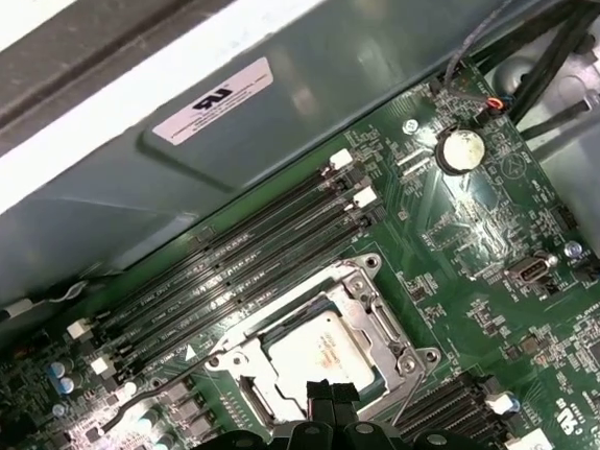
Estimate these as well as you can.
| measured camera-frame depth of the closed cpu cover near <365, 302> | 20.4 centimeters |
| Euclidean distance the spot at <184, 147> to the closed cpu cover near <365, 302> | 12.6 centimeters |
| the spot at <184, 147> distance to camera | 11.3 centimeters |
